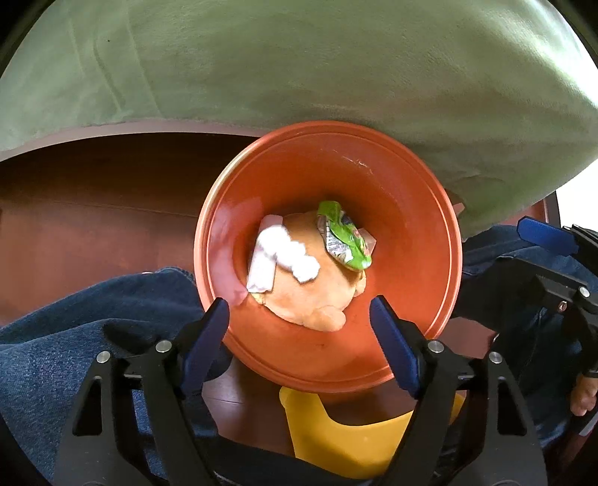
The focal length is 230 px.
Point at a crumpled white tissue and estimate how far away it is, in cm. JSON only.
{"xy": [290, 252], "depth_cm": 30.9}
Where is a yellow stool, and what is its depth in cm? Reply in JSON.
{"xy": [351, 437], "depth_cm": 22.0}
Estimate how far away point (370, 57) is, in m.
0.106
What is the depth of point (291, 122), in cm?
19.0
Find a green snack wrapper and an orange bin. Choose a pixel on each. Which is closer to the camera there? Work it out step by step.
Green snack wrapper: at (342, 237), depth ~ 31.0 cm
Orange bin: at (407, 209), depth ~ 24.8 cm
Comparison: 24.8 < 31.0
Answer: orange bin
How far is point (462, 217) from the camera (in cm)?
26.7
